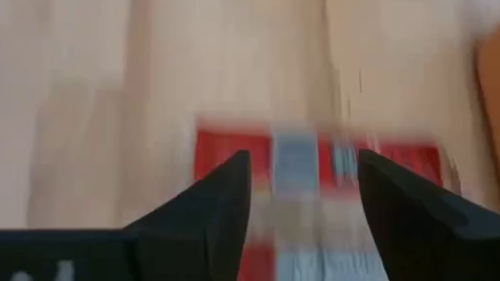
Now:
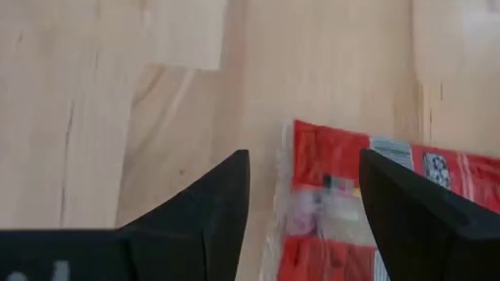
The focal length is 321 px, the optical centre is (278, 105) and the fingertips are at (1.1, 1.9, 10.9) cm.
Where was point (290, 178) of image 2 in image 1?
[193, 178]
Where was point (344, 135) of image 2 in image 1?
[248, 132]
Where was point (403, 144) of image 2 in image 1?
[312, 134]
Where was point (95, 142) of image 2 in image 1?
out of view
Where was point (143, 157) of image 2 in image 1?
[49, 174]
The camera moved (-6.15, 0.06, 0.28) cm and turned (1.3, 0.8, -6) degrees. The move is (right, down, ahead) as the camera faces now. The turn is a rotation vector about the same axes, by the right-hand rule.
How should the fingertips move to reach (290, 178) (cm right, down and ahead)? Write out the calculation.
In image 1: (193, 178)
Lens distortion: small
Without the rotation = (193, 178) rotated by (-1.3, -0.8, 6) degrees = (180, 176)
Disparity in x = 180 - 290 = -110 px
Pixels from centre = 180 - 278 = -98 px
Depth = (focal length * move right - pixels from centre * move ahead) / disparity = (321 * (-6.15) - (-98) * 0.28) / (-110) = (-1974.15 - (-27.44)) / (-110) = -1946.71 / (-110) = 17.7 cm
Right of the camera = (x - centre x) * depth / focal length = (290 - 278) * 17.7 / 321 = 0.7 cm
Down from the camera = (y - centre y) * depth / focal length = (178 - 105) * 17.7 / 321 = 4.0 cm
Offset = (right, down, depth) - fingertips = (0.7, 4.0, 17.7) - (1.1, 1.9, 10.9) = (-0.4, 2.1, 6.8) cm
Between the fingers? no
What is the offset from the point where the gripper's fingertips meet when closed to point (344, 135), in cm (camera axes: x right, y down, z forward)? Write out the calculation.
In image 1: (248, 132)
Lens distortion: small
Without the rotation = (248, 132) rotated by (-1.3, -0.8, 6) degrees = (240, 136)
Disparity in x = 240 - 344 = -104 px
Pixels from centre = 240 - 278 = -38 px
Depth = (focal length * move right - pixels from centre * move ahead) / disparity = (321 * (-6.15) - (-38) * 0.28) / (-104) = (-1974.15 - (-10.64)) / (-104) = -1963.51 / (-104) = 18.9 cm
Right of the camera = (x - centre x) * depth / focal length = (344 - 278) * 18.9 / 321 = 3.9 cm
Down from the camera = (y - centre y) * depth / focal length = (135 - 105) * 18.9 / 321 = 1.8 cm
Offset = (right, down, depth) - fingertips = (3.9, 1.8, 18.9) - (1.1, 1.9, 10.9) = (2.8, -0.1, 8.0) cm
Between the fingers? no
